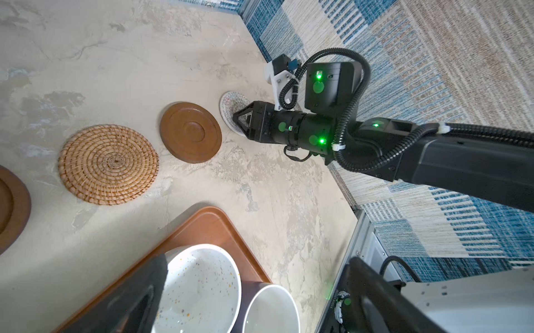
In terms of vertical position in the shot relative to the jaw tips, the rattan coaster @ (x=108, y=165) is further up.
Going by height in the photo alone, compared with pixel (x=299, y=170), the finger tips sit lower.
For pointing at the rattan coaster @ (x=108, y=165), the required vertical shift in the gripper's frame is down.
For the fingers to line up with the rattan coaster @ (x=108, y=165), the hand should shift 19.4 cm left.
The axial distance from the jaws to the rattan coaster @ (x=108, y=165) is 16.1 cm.
